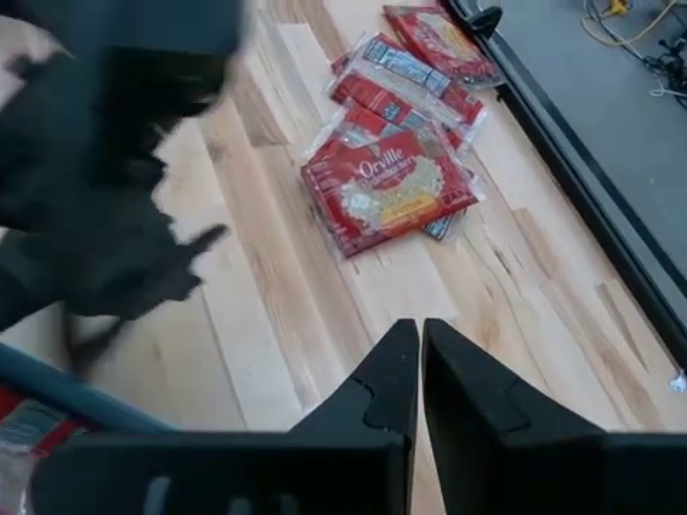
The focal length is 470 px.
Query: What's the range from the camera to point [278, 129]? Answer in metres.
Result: 0.5 m
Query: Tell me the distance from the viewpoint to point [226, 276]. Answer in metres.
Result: 0.4 m
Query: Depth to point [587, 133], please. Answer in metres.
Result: 2.3 m
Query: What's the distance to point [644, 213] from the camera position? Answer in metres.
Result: 2.1 m
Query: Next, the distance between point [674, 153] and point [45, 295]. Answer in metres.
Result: 2.9 m
